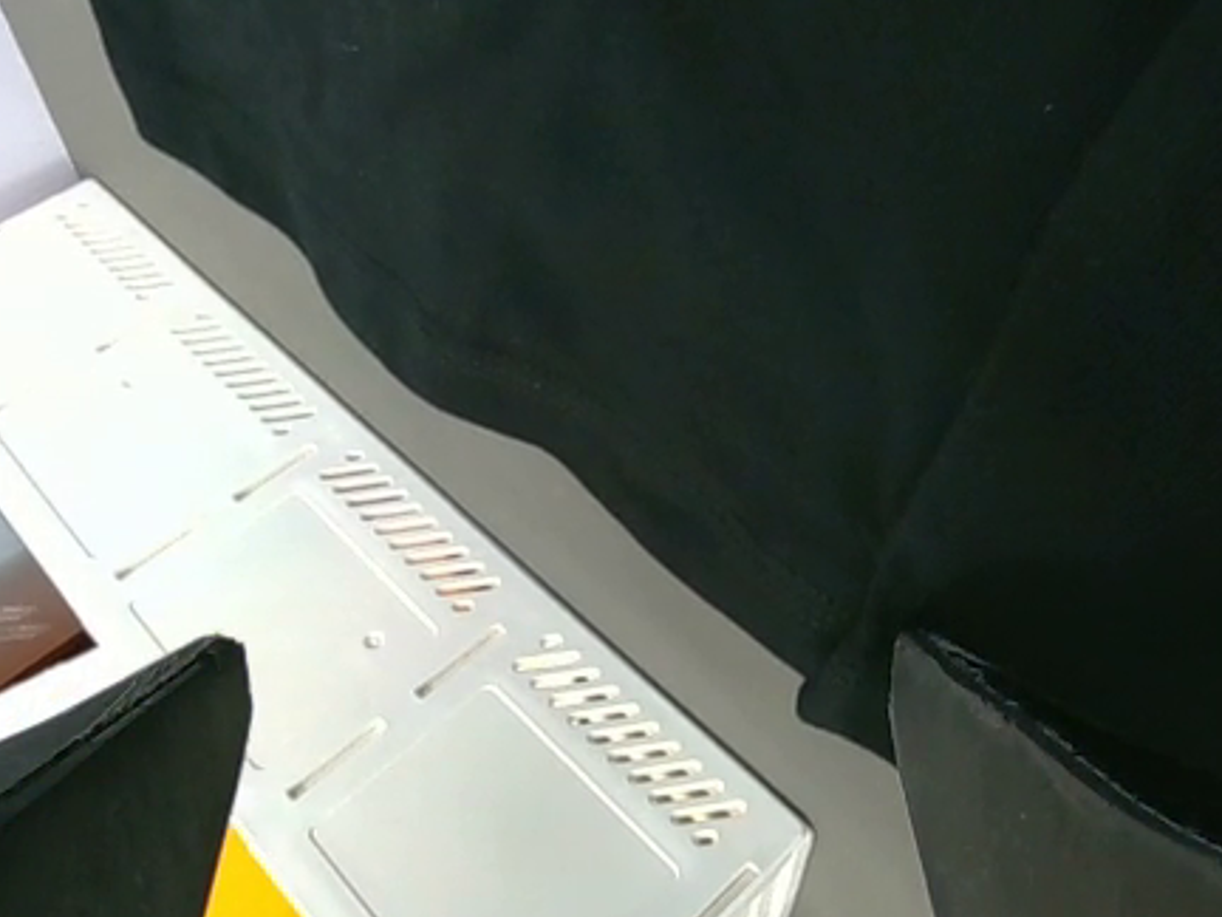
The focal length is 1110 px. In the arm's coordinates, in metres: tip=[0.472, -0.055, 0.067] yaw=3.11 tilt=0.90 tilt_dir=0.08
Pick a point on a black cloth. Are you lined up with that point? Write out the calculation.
Black cloth: pixel (934, 213)
Where the gripper would land, going straight down: (765, 511)
Gap right in the image ≈ 0.010 m
Gap up in the image ≈ 0.059 m
Image right, in the arm's axes = (cos(yaw), sin(yaw)) = (cos(3.11), sin(3.11)) = (-1.000, 0.032)
Image up, in the arm's axes = (-sin(yaw), cos(yaw)) = (-0.032, -1.000)
Move = gap right × image right + gap up × image up = 0.010 × (-1.000, 0.032) + 0.059 × (-0.032, -1.000) = (-0.012, -0.059) m
Goal = tip + move = (0.472, -0.055) + (-0.012, -0.059) = (0.460, -0.114) m
Length of the move = √((-0.012)² + (-0.059)²) = 0.060 m
Lined up (within 0.02 m)? 0.060 ≥ 0.02, so no
